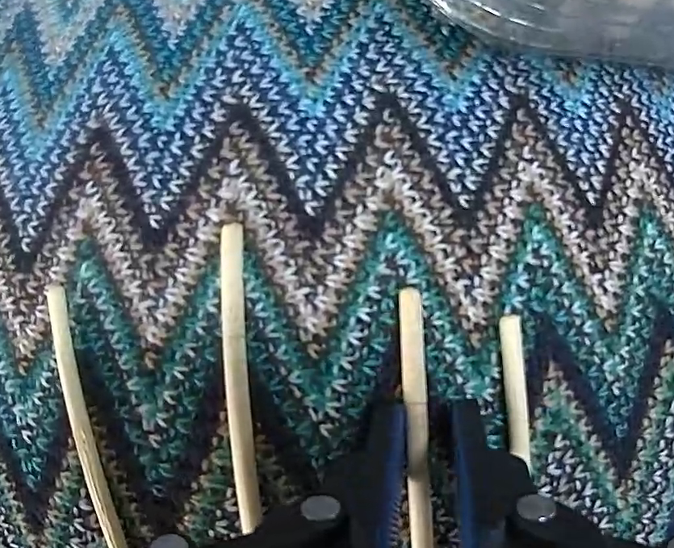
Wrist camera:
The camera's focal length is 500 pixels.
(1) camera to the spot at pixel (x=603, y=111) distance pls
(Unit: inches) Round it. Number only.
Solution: 6
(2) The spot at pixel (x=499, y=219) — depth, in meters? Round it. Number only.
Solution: 0.13
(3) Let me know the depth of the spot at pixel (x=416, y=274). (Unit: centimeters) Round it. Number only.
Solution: 13
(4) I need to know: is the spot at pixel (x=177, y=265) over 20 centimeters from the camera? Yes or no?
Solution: no
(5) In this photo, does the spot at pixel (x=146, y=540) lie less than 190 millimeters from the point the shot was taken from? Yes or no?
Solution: yes
